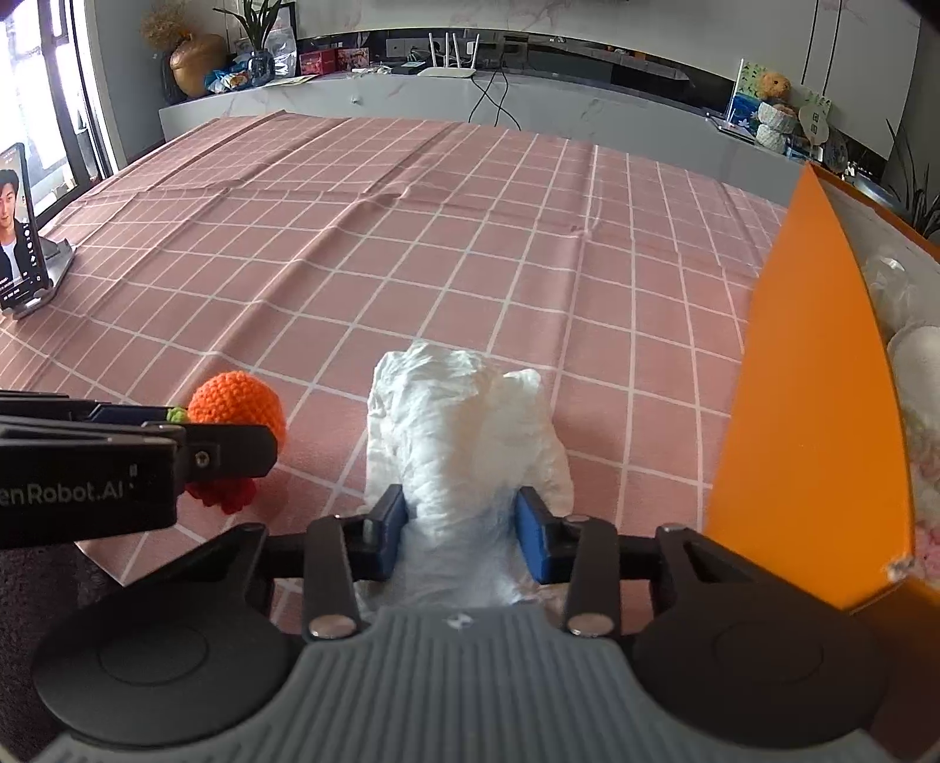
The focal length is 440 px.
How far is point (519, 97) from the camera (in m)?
1.241
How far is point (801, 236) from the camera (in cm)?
16.9
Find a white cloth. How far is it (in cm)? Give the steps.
Location: (462, 433)
Edges: (366, 478), (573, 489)
Size in the image = √((573 - 366)² + (489 - 478)²) = 207 px
True size ≈ 7.0 cm
Distance = focal length · true size / size in the image = 440 · 7.0 / 207 = 14.9 cm
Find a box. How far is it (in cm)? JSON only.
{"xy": [321, 62], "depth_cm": 144.7}
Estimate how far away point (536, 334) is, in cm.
24.0
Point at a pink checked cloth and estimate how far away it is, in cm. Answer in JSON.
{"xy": [288, 250], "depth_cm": 29.8}
